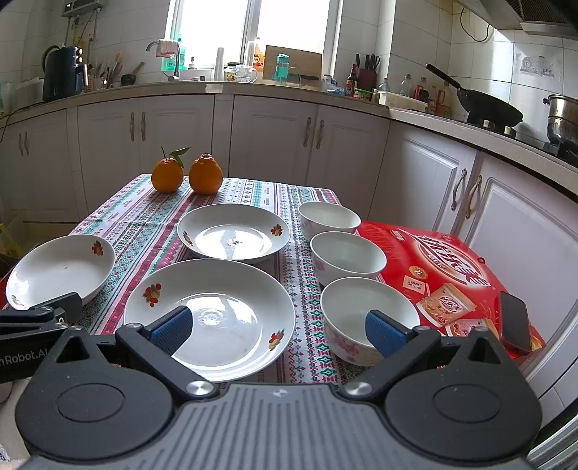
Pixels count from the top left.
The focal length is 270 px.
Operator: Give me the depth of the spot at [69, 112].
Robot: Approx. 92.3 cm
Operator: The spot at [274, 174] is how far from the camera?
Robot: Approx. 125.9 cm
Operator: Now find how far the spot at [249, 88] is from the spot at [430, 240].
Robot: Approx. 93.8 cm
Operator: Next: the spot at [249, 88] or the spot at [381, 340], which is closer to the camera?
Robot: The spot at [381, 340]
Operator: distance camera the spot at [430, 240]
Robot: Approx. 57.9 cm
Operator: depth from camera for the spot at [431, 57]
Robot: Approx. 113.1 cm
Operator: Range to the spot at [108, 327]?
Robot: Approx. 25.2 cm
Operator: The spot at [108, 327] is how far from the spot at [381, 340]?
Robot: Approx. 28.4 cm
